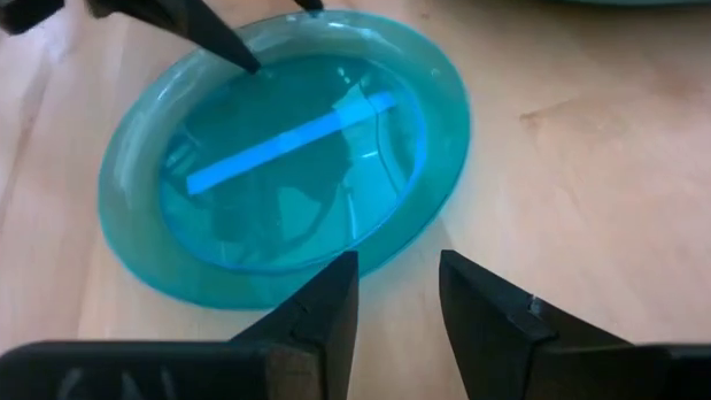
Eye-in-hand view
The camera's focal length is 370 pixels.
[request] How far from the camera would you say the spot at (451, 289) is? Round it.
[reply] roughly 9 centimetres
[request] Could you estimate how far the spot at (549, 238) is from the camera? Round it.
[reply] roughly 12 centimetres
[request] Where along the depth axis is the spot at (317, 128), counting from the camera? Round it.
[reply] roughly 17 centimetres
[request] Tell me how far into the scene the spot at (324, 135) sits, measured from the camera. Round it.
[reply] roughly 16 centimetres
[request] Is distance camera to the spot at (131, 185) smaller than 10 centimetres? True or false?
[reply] false
